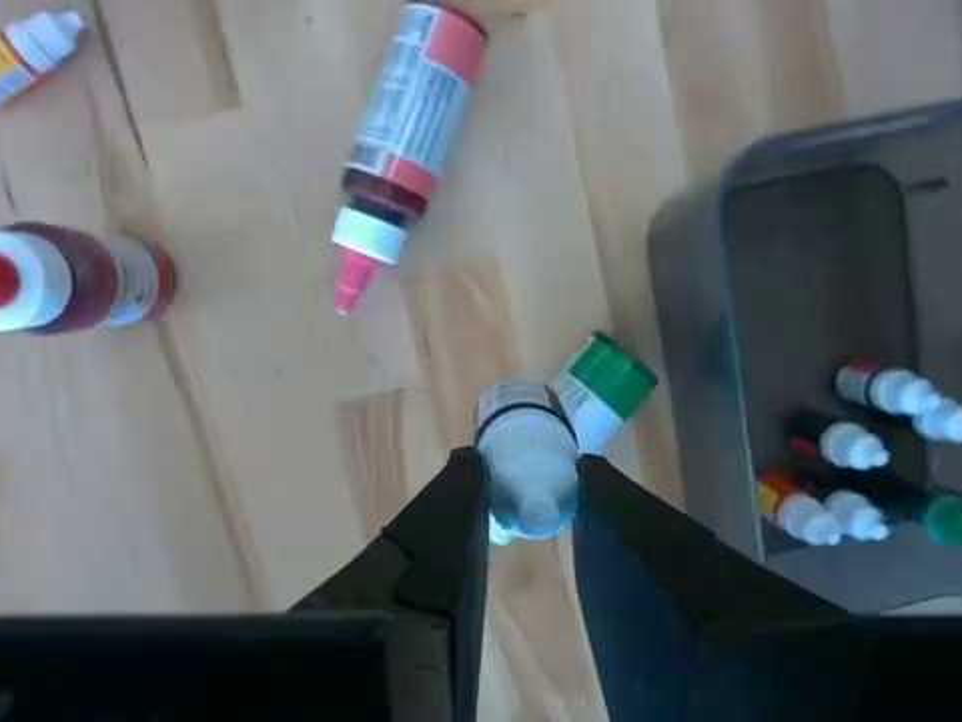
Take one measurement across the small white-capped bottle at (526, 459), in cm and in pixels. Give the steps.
Physical size ≈ 1.6 cm
Opposite edges: (485, 467), (578, 451)
Size in pixels = sqrt((578 - 485)^2 + (467 - 451)^2) = 94 px
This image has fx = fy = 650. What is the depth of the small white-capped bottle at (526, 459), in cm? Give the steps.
Distance from the camera = focal length * physical size / size in pixels = 650 * 1.6 / 94 = 11.1 cm
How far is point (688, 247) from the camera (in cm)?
24.2
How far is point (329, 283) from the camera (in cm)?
27.5
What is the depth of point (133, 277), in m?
0.22
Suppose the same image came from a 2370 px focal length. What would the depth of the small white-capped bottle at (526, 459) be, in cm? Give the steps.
Distance from the camera = focal length * physical size / size in pixels = 2370 * 1.6 / 94 = 40.3 cm
